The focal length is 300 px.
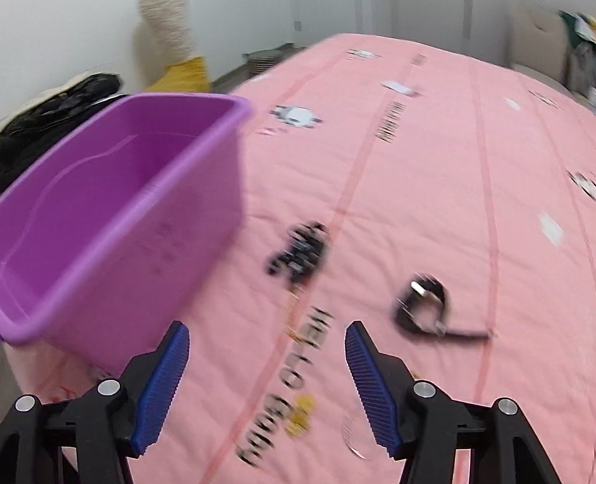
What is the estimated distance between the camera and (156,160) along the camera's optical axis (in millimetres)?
457

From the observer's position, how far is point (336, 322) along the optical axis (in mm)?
343

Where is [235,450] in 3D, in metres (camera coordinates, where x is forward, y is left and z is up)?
(0.248, 0.058, -0.209)

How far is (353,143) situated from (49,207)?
0.536 metres

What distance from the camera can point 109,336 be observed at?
9.25 inches

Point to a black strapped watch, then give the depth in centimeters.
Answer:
[427, 307], 34.6 centimeters

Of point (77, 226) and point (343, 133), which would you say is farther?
point (343, 133)

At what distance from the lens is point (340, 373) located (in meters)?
0.302

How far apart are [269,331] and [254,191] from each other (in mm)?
239

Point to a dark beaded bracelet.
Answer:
(301, 251)

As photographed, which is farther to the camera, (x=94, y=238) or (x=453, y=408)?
(x=94, y=238)

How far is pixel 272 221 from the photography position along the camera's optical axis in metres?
0.444

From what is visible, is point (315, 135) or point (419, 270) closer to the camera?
point (419, 270)

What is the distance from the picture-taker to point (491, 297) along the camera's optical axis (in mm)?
345

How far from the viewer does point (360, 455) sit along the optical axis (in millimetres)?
243

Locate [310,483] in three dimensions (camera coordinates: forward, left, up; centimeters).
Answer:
(22.5, -1.9, -23.2)

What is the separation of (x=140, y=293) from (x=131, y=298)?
13mm

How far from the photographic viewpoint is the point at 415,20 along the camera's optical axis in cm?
155.9

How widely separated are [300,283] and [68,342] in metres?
0.273
